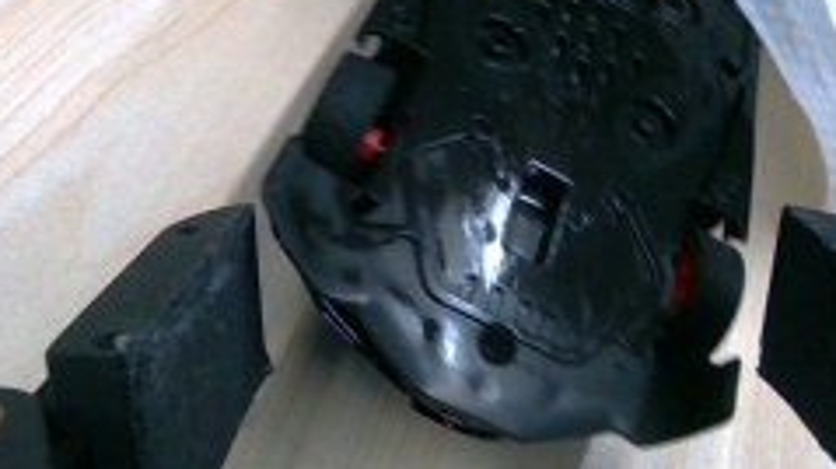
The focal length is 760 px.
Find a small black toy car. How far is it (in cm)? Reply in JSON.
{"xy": [505, 180], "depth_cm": 9.2}
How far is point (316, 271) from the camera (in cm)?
8.5
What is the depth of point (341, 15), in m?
0.161
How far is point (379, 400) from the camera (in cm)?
11.9
